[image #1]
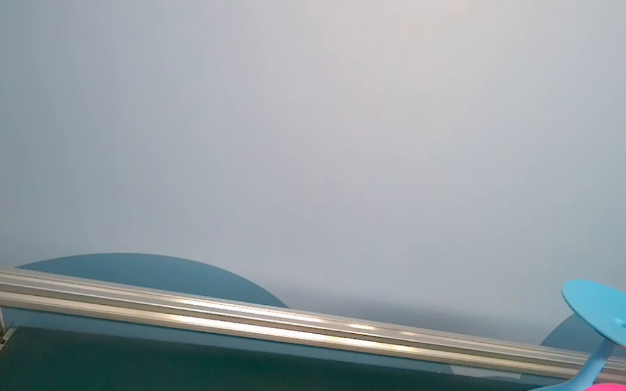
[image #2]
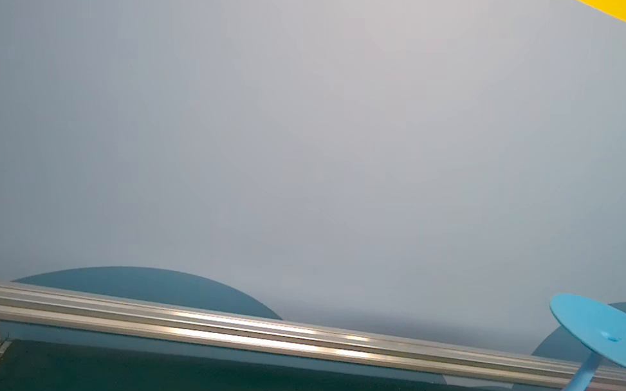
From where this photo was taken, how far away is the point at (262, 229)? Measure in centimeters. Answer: 53.2 cm.
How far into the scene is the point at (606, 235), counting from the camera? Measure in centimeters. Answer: 57.8 cm.
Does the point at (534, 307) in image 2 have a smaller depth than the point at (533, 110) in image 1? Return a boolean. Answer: False
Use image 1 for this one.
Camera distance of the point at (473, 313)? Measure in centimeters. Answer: 60.5 cm.
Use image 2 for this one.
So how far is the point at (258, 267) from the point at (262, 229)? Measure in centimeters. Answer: 4.9 cm.
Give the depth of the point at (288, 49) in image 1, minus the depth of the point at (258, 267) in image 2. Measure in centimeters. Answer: -8.5 cm.
